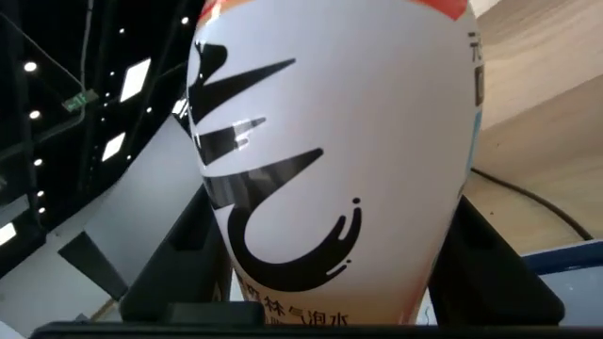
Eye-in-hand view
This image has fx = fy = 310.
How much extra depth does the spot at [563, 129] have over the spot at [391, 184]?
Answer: 0.269 metres, approximately.
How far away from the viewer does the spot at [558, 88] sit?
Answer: Close to 0.374 metres.
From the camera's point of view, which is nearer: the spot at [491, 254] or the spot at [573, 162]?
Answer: It's the spot at [491, 254].
